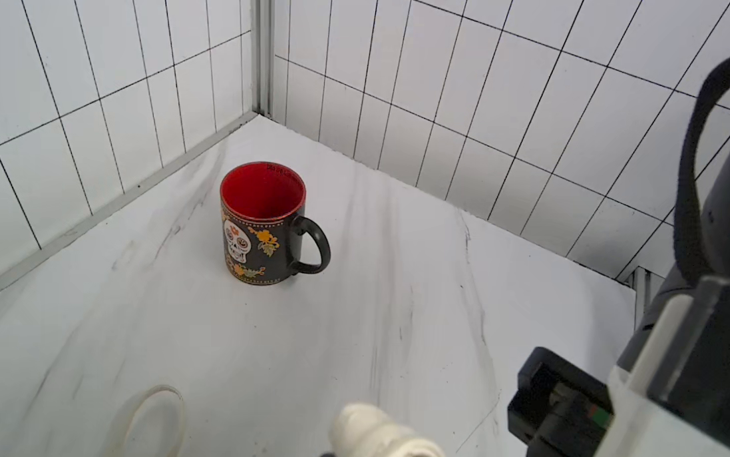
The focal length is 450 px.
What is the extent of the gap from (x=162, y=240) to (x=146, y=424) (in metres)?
0.231

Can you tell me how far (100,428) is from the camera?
0.418 m

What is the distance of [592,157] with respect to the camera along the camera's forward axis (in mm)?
652

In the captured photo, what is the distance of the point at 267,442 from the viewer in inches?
17.42

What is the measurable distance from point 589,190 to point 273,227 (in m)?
0.469

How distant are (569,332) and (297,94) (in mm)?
565

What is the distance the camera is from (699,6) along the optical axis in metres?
0.515

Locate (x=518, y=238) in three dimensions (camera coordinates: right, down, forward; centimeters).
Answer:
(23.7, 1.3, 71.5)

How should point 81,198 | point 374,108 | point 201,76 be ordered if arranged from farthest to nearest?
point 374,108
point 201,76
point 81,198

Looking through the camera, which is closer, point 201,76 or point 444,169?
point 201,76

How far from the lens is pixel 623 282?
733mm

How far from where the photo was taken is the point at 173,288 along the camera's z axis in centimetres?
53.7

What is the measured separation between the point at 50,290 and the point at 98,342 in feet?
0.304

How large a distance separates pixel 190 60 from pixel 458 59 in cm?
40.0

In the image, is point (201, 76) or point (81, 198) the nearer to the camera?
point (81, 198)

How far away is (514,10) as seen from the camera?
591 mm

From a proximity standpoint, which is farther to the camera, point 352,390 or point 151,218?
point 151,218

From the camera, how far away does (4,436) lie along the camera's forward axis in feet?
1.304

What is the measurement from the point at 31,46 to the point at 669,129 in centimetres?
75.4

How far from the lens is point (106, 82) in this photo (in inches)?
21.54

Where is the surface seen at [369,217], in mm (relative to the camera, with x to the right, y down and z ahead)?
(6, -16, 685)

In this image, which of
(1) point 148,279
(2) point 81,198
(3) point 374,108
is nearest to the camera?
(1) point 148,279

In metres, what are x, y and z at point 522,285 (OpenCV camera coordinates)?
(0.219, 0.074, 0.648)
